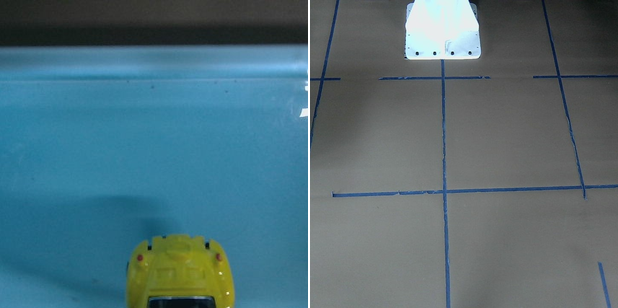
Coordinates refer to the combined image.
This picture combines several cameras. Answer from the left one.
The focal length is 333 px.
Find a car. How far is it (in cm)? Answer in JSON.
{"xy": [179, 296], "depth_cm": 12.2}
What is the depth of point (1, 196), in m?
0.180
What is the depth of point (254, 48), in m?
0.157
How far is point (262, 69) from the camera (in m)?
0.159
